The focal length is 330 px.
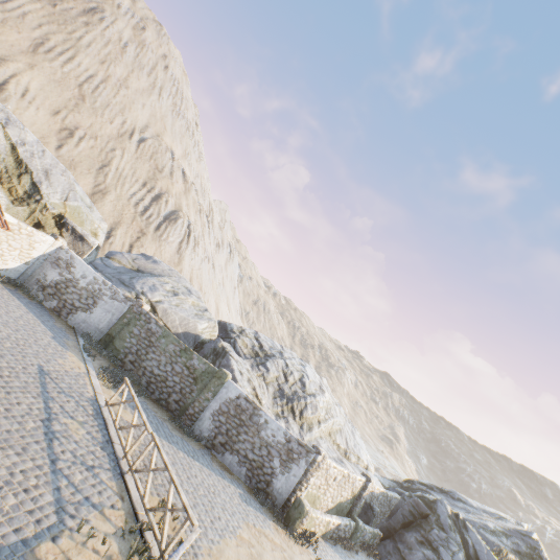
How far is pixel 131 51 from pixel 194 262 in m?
41.6

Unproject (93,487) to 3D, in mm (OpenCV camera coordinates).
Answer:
(-4730, 5263, 8960)

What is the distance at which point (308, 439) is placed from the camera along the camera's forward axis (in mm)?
22056

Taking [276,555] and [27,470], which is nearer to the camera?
[27,470]

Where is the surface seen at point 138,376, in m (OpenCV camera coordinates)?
(-7.31, 4.97, 17.93)

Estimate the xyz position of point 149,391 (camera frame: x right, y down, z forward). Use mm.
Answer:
(-6604, 5641, 17635)

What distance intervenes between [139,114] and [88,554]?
64.2m

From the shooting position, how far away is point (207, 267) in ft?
196

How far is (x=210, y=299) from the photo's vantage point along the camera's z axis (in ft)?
185

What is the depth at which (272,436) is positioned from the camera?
16.3 metres

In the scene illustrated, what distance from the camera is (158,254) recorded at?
44.6m

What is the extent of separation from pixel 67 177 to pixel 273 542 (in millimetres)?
23895

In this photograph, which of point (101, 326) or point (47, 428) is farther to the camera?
point (101, 326)

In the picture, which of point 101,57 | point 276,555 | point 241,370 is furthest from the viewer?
point 101,57

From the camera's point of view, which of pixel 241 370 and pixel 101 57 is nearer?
pixel 241 370

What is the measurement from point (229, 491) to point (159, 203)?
43.3 meters

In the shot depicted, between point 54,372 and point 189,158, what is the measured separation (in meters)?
69.5

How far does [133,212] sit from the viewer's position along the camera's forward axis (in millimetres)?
44497

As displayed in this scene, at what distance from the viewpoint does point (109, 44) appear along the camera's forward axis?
54703 millimetres

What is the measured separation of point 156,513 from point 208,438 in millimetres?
7025

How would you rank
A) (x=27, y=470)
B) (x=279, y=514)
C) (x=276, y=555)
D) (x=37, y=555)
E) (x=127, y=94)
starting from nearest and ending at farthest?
(x=37, y=555) < (x=27, y=470) < (x=276, y=555) < (x=279, y=514) < (x=127, y=94)

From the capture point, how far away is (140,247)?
42.2m

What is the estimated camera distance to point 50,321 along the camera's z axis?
1734cm
